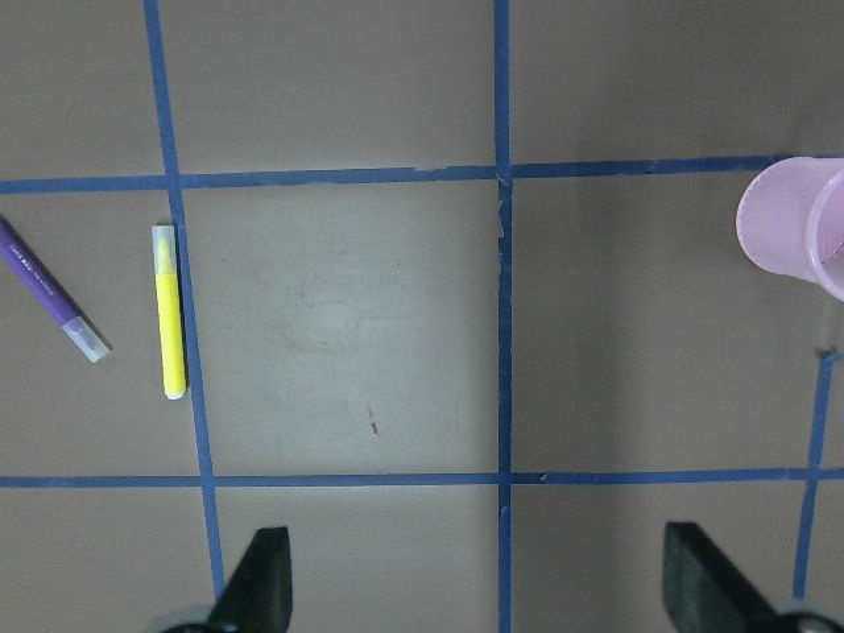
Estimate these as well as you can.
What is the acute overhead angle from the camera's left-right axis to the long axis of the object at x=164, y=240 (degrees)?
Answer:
90
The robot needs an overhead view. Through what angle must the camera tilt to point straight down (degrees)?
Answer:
13
